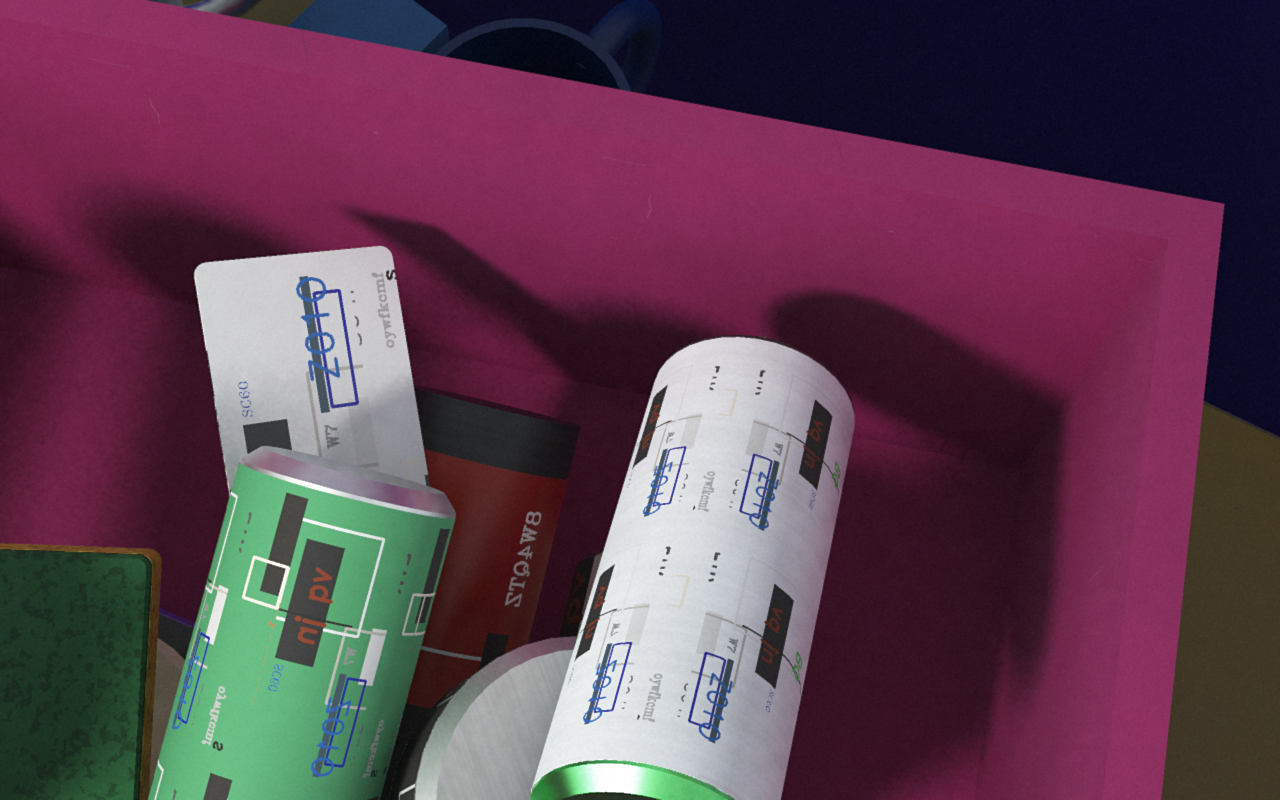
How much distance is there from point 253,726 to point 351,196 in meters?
0.155

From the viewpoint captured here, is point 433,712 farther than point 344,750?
Yes

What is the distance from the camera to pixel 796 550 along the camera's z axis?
0.422 meters

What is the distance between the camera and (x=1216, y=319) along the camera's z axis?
3.725 ft

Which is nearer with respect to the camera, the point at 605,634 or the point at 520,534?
the point at 605,634

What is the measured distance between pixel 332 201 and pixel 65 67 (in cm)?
7.9

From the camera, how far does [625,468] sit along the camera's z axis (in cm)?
58.0

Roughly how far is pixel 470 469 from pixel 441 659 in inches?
2.02

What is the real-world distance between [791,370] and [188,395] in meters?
0.228

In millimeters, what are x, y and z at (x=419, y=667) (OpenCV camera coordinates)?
(-59, 71, 486)

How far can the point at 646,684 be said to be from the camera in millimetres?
388

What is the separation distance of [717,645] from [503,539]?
0.358 ft

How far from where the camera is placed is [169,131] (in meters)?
0.483

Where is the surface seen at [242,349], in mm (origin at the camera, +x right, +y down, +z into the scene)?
(-101, -13, 463)

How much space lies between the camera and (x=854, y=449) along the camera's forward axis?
0.583 metres

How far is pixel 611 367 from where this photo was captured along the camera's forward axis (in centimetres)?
57.3

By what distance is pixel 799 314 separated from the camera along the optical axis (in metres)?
0.507

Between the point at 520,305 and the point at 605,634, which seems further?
the point at 520,305

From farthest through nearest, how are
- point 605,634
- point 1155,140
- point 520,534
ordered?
point 1155,140, point 520,534, point 605,634

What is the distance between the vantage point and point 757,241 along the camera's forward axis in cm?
47.1

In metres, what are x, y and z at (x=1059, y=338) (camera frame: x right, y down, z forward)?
(0.112, -0.016, 0.487)

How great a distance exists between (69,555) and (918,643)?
253 mm

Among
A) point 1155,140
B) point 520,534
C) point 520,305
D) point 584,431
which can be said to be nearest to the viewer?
point 520,534
